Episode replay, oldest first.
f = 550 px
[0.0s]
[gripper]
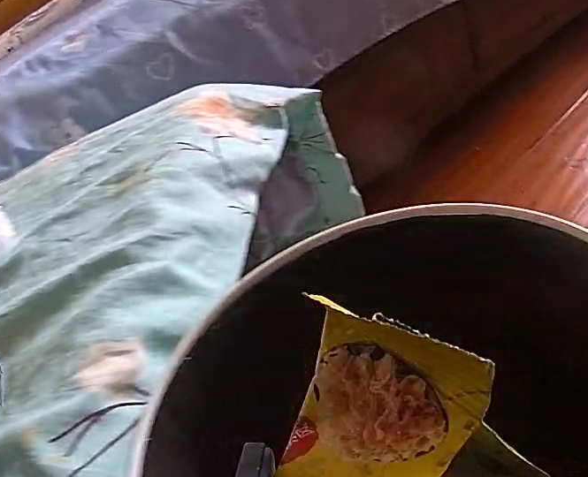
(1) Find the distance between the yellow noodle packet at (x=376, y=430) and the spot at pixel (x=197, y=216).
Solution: Around 20.5 centimetres
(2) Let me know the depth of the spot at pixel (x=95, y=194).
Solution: Around 33.0 centimetres
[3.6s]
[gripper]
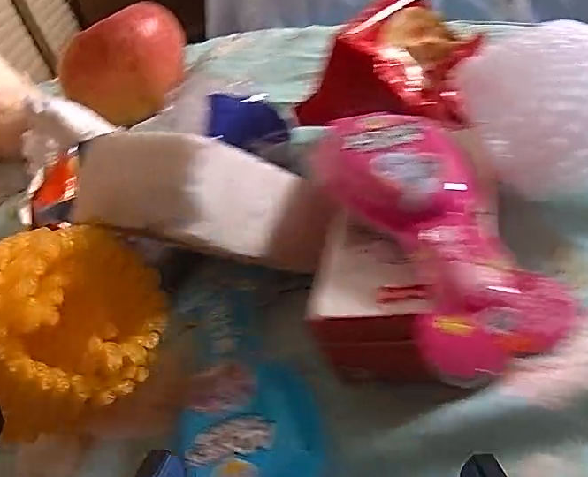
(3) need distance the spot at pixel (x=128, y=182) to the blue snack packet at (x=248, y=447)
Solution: Around 7.8 centimetres
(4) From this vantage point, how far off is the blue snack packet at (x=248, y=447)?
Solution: Around 12.7 centimetres
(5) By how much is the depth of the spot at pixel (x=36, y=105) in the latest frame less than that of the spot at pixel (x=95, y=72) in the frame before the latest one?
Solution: 36.4 centimetres
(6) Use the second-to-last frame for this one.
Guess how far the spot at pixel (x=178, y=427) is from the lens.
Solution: Around 19.8 centimetres
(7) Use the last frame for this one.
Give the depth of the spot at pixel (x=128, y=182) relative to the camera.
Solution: Around 14.7 centimetres
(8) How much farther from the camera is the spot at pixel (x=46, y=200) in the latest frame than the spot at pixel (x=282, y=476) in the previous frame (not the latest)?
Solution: 10.2 centimetres
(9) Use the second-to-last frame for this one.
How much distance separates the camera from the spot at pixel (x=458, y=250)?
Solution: Around 22.5 centimetres
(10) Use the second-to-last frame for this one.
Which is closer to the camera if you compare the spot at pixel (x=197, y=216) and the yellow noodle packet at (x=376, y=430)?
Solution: The yellow noodle packet at (x=376, y=430)
